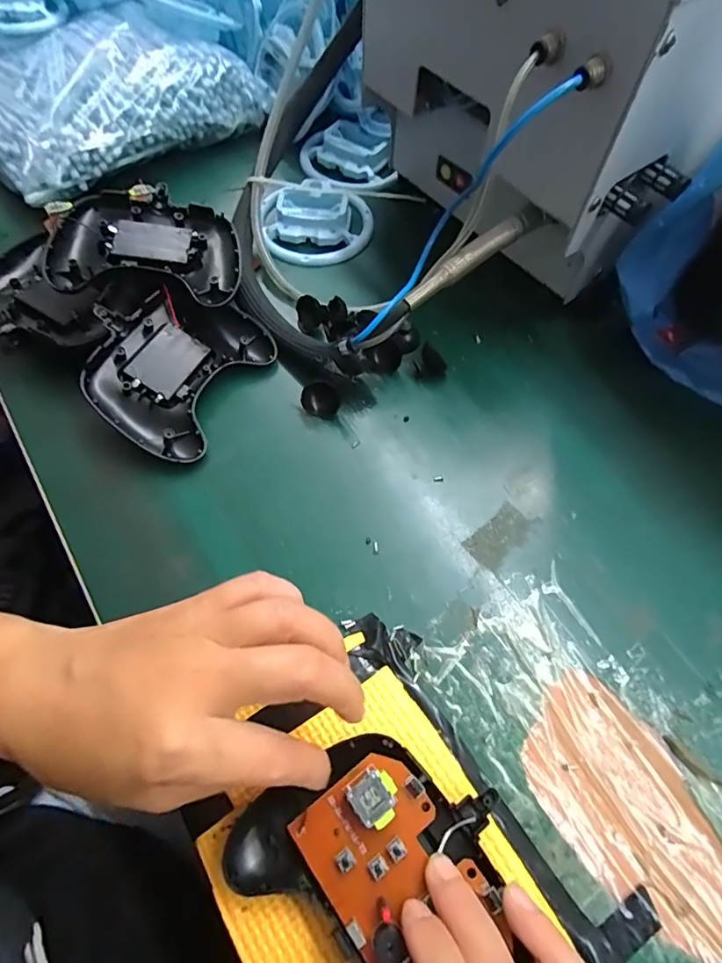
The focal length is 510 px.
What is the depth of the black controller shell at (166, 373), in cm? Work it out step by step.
Edge pixels: (79, 384), (277, 349)
True size ≈ 14.0 cm
Apparent size = √((277 − 79)² + (384 − 349)²) = 201 px
Distance from the camera = focal length × true size ÷ apparent size = 510 × 14.0 ÷ 201 = 35.5 cm
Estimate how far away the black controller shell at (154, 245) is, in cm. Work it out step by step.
Edge pixels: (49, 235), (240, 254)
True size ≈ 13.8 cm
Apparent size = √((240 − 49)² + (254 − 235)²) = 192 px
Distance from the camera = focal length × true size ÷ apparent size = 510 × 13.8 ÷ 192 = 36.7 cm
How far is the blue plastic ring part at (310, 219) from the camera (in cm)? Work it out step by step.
Edge pixels: (261, 224), (373, 224)
True size ≈ 9.6 cm
Apparent size = 373 − 261 = 112 px
Distance from the camera = focal length × true size ÷ apparent size = 510 × 9.6 ÷ 112 = 43.7 cm
